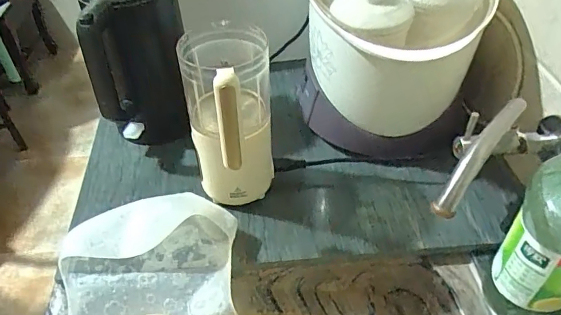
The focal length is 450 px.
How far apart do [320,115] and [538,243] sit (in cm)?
36.8

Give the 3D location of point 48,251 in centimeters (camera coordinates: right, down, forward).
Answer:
(-88.4, 36.0, 164.2)

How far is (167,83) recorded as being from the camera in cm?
66.8

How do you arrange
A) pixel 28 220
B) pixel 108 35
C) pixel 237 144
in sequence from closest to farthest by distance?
pixel 237 144 → pixel 108 35 → pixel 28 220

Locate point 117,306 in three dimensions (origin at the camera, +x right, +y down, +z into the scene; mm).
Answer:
(-205, 187, 546)

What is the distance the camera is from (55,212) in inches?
70.75

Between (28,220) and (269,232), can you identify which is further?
(28,220)

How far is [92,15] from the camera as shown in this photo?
1.960 feet

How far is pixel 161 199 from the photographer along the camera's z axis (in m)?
0.591

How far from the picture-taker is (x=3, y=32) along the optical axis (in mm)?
1855

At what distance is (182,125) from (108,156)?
143 millimetres

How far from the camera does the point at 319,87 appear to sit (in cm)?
70.0

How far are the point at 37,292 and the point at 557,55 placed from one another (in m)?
1.596

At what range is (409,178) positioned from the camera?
0.681 meters

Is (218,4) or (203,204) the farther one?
(218,4)

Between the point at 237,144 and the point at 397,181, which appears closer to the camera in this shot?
the point at 237,144

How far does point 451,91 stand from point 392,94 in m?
0.081

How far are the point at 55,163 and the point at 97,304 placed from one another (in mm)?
1678

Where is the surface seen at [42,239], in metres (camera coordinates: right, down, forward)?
(-0.938, 0.324, 1.696)

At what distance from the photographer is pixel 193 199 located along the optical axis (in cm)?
57.4

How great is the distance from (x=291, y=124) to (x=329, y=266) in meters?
0.265

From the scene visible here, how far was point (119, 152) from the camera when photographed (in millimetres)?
741

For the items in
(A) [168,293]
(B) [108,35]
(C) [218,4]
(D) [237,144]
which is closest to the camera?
(D) [237,144]
